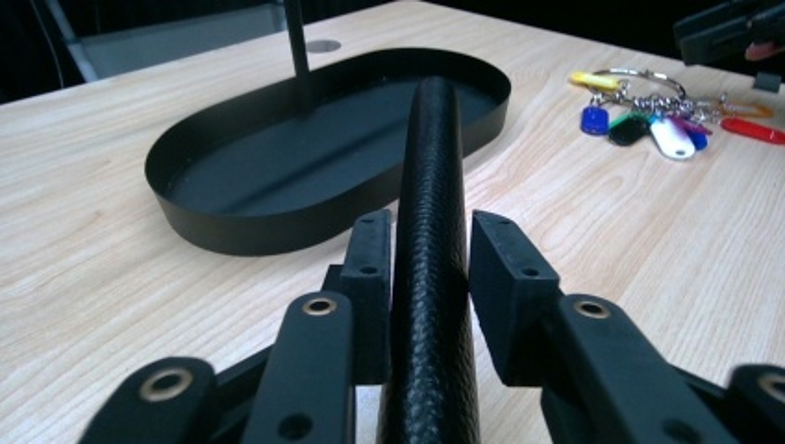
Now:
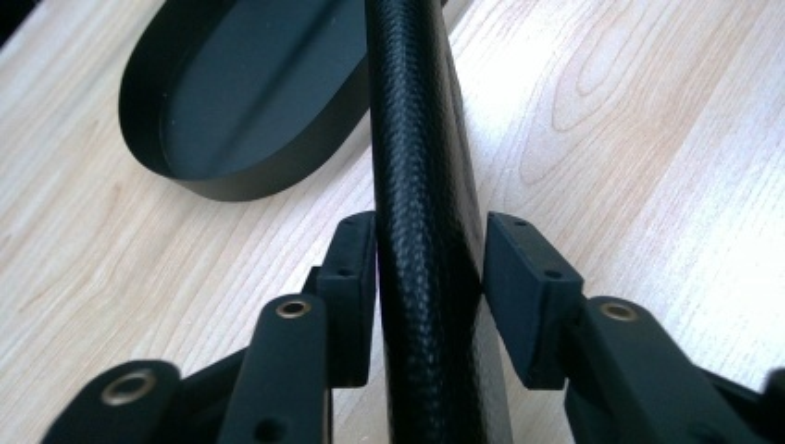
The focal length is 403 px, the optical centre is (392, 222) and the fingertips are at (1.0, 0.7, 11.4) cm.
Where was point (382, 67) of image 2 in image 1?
[420, 133]
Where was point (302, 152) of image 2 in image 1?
[304, 224]
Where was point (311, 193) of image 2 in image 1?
[298, 264]
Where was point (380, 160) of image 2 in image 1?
[408, 185]
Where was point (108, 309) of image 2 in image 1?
[10, 319]
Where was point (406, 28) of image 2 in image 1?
[442, 122]
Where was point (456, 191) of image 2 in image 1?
[459, 225]
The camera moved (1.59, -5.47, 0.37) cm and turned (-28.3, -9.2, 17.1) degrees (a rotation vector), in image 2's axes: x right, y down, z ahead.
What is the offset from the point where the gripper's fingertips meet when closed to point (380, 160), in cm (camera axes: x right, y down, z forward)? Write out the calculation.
Same point in image 1: (408, 185)
Lens distortion: small
With the camera's turn undone = (408, 185) rotated by (28.3, 9.2, -17.1) degrees = (435, -61)
Parallax in y = -61 - 160 = -221 px
Pixels from centre = -61 - 222 = -283 px
Depth = (focal length * move down - pixels from centre * move ahead) / parallax = (403 * (-5.47) - (-283) * 0.37) / (-221) = (-2204.41 - (-104.71)) / (-221) = -2099.7 / (-221) = 9.5 cm
Right of the camera = (x - centre x) * depth / focal length = (380 - 392) * 9.5 / 403 = -0.3 cm
Down from the camera = (y - centre y) * depth / focal length = (160 - 222) * 9.5 / 403 = -1.5 cm
Offset = (right, down, depth) - fingertips = (-0.3, -1.5, 9.5) - (1.0, 0.7, 11.4) = (-1.3, -2.2, -1.9) cm
Is that point where the fingertips would close? no
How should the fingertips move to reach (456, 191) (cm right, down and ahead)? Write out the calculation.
Same point in image 1: (459, 225)
Lens distortion: small
With the camera's turn undone = (459, 225) rotated by (28.3, 9.2, -17.1) degrees = (507, -30)
Parallax in y = -30 - 191 = -221 px
Pixels from centre = -30 - 222 = -252 px
Depth = (focal length * move down - pixels from centre * move ahead) / parallax = (403 * (-5.47) - (-252) * 0.37) / (-221) = (-2204.41 - (-93.24)) / (-221) = -2111.17 / (-221) = 9.6 cm
Right of the camera = (x - centre x) * depth / focal length = (456 - 392) * 9.6 / 403 = 1.5 cm
Down from the camera = (y - centre y) * depth / focal length = (191 - 222) * 9.6 / 403 = -0.7 cm
Offset = (right, down, depth) - fingertips = (1.5, -0.7, 9.6) - (1.0, 0.7, 11.4) = (0.5, -1.4, -1.8) cm
Is that point where the fingertips would close? no
